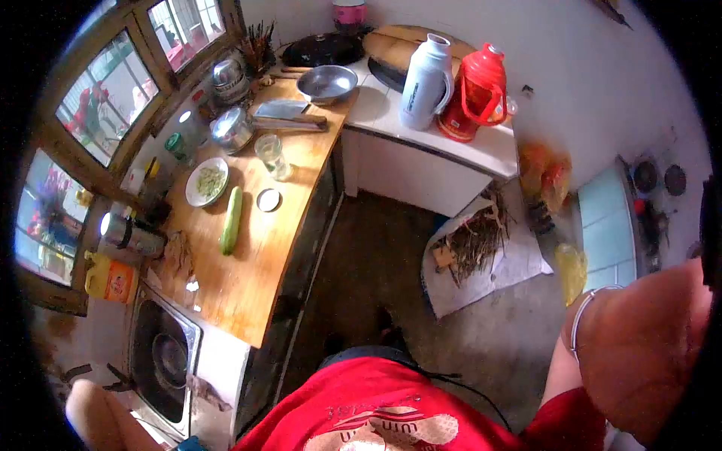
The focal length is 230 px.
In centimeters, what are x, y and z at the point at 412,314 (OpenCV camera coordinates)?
(25.9, 46.9, 125.5)

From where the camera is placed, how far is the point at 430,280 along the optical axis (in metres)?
1.298

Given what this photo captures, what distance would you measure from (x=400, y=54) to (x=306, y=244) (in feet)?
3.027

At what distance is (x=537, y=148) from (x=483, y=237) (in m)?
0.884

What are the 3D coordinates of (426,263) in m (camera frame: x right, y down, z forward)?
(0.343, 0.178, 1.308)

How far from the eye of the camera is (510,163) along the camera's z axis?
2.515 ft

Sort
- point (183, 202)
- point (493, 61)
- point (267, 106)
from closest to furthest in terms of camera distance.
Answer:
point (493, 61) → point (183, 202) → point (267, 106)

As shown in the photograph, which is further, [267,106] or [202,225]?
[267,106]

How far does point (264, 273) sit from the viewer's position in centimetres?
54.8

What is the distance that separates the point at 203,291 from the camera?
0.517m

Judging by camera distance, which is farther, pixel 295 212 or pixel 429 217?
pixel 429 217

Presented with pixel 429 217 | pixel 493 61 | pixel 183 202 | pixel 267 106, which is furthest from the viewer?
pixel 429 217

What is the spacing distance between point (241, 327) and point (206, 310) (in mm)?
125

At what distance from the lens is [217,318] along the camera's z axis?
19.48 inches

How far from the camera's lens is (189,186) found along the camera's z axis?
582 mm

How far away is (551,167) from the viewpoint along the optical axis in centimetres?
136.1

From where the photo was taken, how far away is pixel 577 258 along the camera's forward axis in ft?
4.306

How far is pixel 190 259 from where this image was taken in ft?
1.750

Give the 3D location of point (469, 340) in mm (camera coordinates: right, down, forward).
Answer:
(623, 661, 1209)

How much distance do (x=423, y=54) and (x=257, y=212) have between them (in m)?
0.662

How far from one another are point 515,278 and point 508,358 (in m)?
0.551

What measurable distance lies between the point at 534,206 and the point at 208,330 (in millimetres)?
2027

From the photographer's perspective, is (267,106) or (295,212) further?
(267,106)
